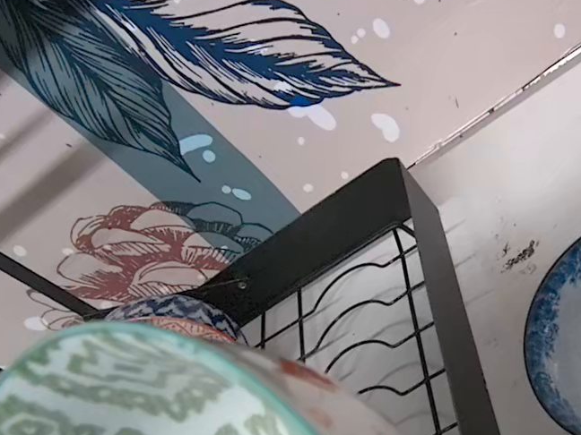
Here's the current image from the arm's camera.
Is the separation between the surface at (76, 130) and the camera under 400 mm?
No.
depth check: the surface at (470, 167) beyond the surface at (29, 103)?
No.
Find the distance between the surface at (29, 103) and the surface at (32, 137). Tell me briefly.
Looks like 28 mm.
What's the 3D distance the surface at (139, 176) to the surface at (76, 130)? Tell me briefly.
Close to 54 mm.
